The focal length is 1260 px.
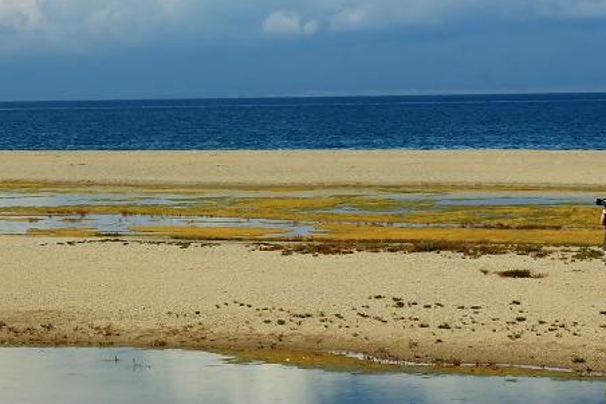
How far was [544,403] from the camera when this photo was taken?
23274 mm

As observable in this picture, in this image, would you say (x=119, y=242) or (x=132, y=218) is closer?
(x=119, y=242)

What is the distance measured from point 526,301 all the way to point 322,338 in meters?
6.49

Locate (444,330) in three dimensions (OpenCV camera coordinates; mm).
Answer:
(3286, 2979, 29396)

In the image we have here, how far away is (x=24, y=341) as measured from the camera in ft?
98.4

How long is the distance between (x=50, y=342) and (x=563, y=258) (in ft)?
58.8

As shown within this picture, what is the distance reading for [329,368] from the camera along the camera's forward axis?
2649 cm

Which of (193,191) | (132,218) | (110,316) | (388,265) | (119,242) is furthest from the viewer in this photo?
(193,191)

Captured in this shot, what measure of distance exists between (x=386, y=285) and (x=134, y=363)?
1019cm

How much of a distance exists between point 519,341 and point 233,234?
24.1 m

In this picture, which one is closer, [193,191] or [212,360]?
[212,360]

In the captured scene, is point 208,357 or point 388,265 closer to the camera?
point 208,357

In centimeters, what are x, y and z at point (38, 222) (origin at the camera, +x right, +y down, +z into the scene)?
(-1166, 85, 5670)

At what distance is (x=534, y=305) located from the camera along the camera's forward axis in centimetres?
3215

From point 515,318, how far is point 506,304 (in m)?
2.03

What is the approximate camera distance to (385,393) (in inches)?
958

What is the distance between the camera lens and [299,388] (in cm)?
2481

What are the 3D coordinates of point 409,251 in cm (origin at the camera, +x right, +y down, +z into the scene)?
(366, 170, 4329)

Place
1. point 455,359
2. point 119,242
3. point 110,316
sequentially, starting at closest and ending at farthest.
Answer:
point 455,359
point 110,316
point 119,242

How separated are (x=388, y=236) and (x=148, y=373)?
23.3 m

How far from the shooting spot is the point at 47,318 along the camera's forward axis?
106 ft

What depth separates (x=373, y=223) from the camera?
55.1 meters

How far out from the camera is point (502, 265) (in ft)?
129
